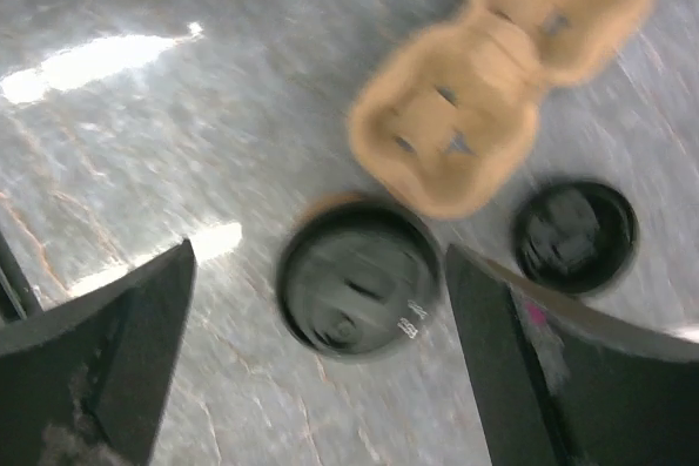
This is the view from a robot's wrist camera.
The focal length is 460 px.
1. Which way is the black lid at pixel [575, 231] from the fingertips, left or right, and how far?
Right 8 inches
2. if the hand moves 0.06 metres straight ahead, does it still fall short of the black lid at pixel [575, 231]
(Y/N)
Y
